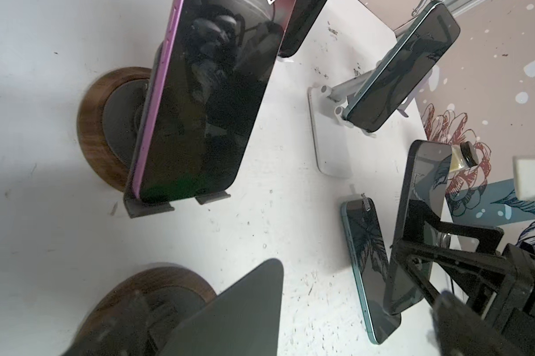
Prompt: A robot computes the horizontal offset from the black phone near x=359, y=216 to the purple-edged phone near x=227, y=25 in image pixels, with x increasing rightward. Is that offset positive or negative?
Response: Negative

Prompt: After a quarter turn clockwise of the image, which of the black phone near x=359, y=216 or the purple-edged phone near x=227, y=25 lies closer to the right edge?
Response: The purple-edged phone

Prompt: Approaching the purple-edged phone near x=227, y=25 to sweep it apart from the black phone near x=359, y=216: come at it from the left or right, in camera terms?
Response: Right

